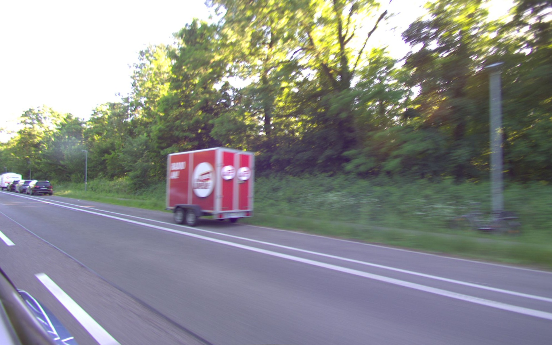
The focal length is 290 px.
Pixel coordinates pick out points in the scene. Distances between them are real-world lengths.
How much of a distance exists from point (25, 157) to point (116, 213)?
77.0m

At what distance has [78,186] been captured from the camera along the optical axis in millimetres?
41168

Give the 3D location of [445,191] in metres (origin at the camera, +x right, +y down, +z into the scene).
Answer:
(7.77, 0.84, 12.82)

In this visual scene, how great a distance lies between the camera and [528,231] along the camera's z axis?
8903 mm

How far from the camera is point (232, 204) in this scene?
376 inches

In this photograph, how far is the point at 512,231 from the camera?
9146 mm

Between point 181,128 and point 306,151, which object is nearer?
point 306,151

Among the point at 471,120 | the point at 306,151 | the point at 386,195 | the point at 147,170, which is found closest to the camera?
the point at 386,195

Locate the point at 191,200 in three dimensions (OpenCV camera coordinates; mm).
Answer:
(-2827, 984, 10071)

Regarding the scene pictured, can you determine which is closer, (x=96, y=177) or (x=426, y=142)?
(x=426, y=142)

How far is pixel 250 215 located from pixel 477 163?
14.1 meters

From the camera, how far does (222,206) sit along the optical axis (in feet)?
30.3

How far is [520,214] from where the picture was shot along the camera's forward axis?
897 centimetres

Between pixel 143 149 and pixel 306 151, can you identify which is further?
pixel 143 149

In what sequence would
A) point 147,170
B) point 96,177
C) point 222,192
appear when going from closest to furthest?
point 222,192 < point 147,170 < point 96,177

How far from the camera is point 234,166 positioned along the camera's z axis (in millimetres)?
9662

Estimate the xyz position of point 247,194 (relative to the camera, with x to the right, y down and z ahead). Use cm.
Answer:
(-84, 79, 1009)

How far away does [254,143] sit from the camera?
26.0m

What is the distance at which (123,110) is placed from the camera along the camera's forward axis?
39445 millimetres

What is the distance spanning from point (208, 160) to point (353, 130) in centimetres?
1290

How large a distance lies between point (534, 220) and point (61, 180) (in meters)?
57.8

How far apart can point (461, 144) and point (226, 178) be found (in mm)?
12617

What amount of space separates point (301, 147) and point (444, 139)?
477 inches
